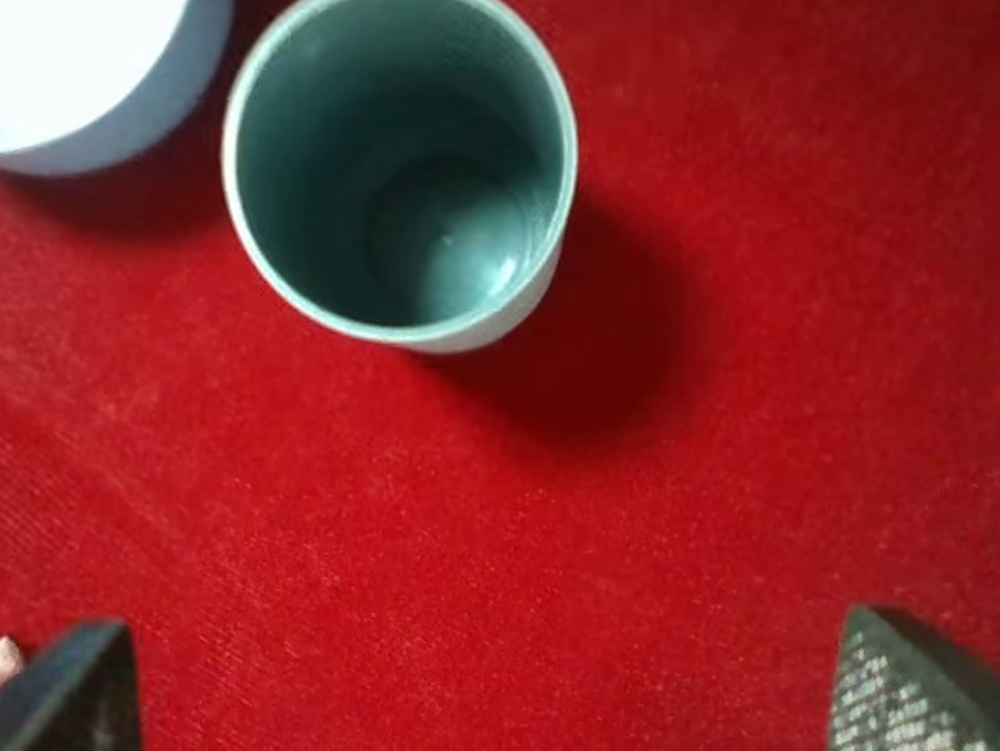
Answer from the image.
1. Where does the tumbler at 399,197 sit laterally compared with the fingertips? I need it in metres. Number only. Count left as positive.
+0.015
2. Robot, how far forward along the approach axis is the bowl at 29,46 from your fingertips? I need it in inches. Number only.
9.8
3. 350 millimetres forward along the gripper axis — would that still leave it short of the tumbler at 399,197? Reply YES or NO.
NO
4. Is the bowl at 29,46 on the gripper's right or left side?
left
